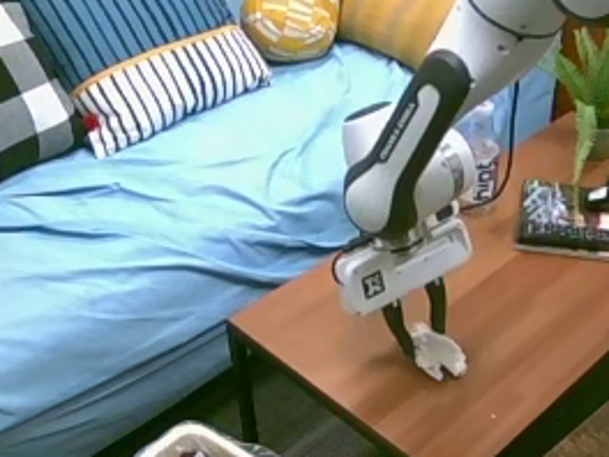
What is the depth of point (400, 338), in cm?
124.9
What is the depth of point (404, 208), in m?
1.025
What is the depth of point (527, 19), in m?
0.904
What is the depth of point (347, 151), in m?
1.152
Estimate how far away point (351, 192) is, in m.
1.051
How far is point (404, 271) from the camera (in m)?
1.217
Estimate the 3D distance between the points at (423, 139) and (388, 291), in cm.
29.7
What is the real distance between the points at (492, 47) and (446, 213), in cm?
33.8
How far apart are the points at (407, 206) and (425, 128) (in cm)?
10.0
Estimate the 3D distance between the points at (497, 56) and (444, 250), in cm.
38.0
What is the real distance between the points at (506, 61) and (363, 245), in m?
0.357
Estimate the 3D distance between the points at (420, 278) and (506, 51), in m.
0.401
